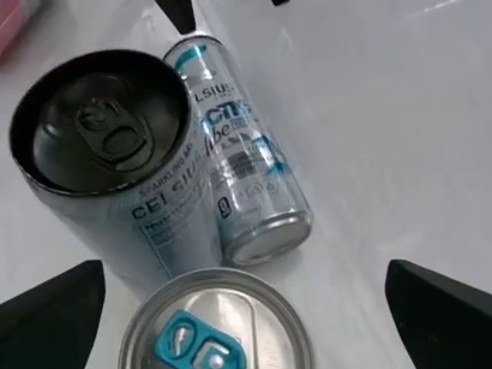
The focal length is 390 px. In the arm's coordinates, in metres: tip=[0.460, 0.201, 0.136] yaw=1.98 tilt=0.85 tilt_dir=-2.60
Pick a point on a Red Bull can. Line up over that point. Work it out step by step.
Red Bull can: at (216, 353)
Going straight down, the gripper lands at: (251, 289)
Offset right in the image ≈ -0.009 m
Offset up in the image ≈ -0.019 m
Image right, in the arm's axes = (cos(yaw), sin(yaw)) = (cos(1.98), sin(1.98)) = (-0.398, 0.917)
Image up, in the arm's axes = (-sin(yaw), cos(yaw)) = (-0.917, -0.398)
Move = offset right × image right + offset up × image up = -0.009 × (-0.398, 0.917) + (-0.019) × (-0.917, -0.398) = (0.021, -0.001) m
New position = tip + move = (0.460, 0.201) + (0.021, -0.001) = (0.481, 0.200) m
Distance to move = √(0.021² + (-0.001)²) = 0.021 m
Lined up before the move (within 0.02 m)? 0.021 ≥ 0.02, so no
